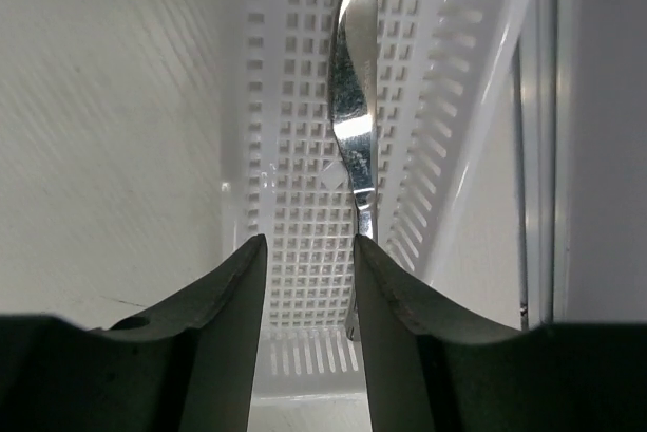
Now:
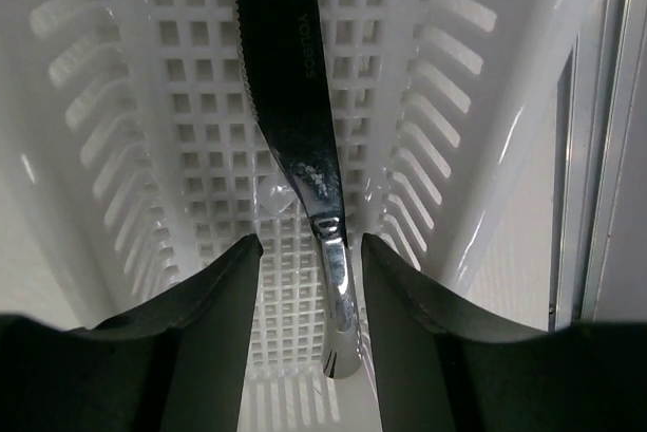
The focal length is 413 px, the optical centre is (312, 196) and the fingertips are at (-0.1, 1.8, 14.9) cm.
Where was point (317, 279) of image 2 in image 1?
[350, 246]
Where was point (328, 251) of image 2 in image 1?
[363, 216]
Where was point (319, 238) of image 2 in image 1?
[358, 206]
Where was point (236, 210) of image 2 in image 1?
[306, 185]
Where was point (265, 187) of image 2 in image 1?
[327, 169]
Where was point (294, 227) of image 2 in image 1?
[341, 201]
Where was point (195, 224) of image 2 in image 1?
[277, 194]
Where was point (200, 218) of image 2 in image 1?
[280, 189]
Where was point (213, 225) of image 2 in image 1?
[289, 195]
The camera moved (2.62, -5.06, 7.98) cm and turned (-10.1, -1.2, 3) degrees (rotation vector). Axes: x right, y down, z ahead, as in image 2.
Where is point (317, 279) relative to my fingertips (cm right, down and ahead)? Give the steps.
In image 1: (350, 246)
Lens distortion: small
Corrected for the turn = (350, 246) rotated by (10.1, 1.2, -3) degrees = (359, 171)
Disparity in y = 171 - 279 = -108 px
Pixels from centre = 171 - 196 = -25 px
Depth = (focal length * move down - pixels from centre * move ahead) / disparity = (413 * (-5.06) - (-25) * 7.98) / (-108) = (-2089.78 - (-199.5)) / (-108) = -1890.28 / (-108) = 17.5 cm
Right of the camera = (x - centre x) * depth / focal length = (317 - 312) * 17.5 / 413 = 0.2 cm
Down from the camera = (y - centre y) * depth / focal length = (279 - 196) * 17.5 / 413 = 3.5 cm
Offset = (right, down, depth) - fingertips = (0.2, 3.5, 17.5) - (-0.1, 1.8, 14.9) = (0.3, 1.7, 2.6) cm
Would the fingertips close on that exact spot? no
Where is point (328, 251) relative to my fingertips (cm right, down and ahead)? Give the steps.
In image 1: (363, 216)
Lens distortion: small
Corrected for the turn = (363, 216) rotated by (10.1, 1.2, -3) degrees = (371, 140)
Disparity in y = 140 - 251 = -111 px
Pixels from centre = 140 - 196 = -56 px
Depth = (focal length * move down - pixels from centre * move ahead) / disparity = (413 * (-5.06) - (-56) * 7.98) / (-111) = (-2089.78 - (-446.88)) / (-111) = -1642.9 / (-111) = 14.8 cm
Right of the camera = (x - centre x) * depth / focal length = (328 - 312) * 14.8 / 413 = 0.6 cm
Down from the camera = (y - centre y) * depth / focal length = (251 - 196) * 14.8 / 413 = 2.0 cm
Offset = (right, down, depth) - fingertips = (0.6, 2.0, 14.8) - (-0.1, 1.8, 14.9) = (0.7, 0.2, -0.1) cm
Would the fingertips close on that exact spot? yes
